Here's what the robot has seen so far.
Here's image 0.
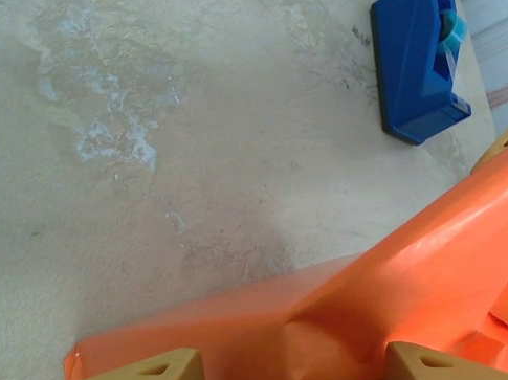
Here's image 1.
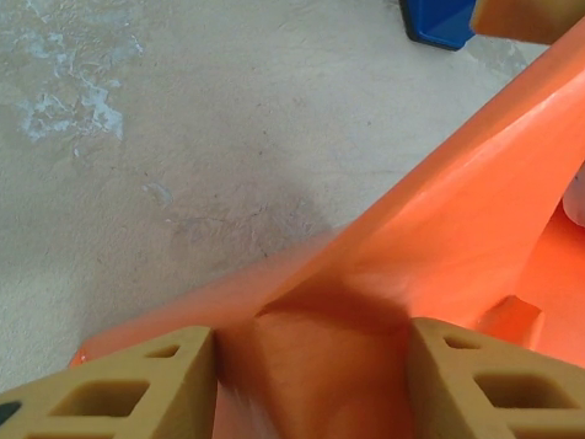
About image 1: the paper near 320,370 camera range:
7.9 cm
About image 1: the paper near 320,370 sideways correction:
right 0.2 cm
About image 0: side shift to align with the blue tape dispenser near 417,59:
right 11.9 cm
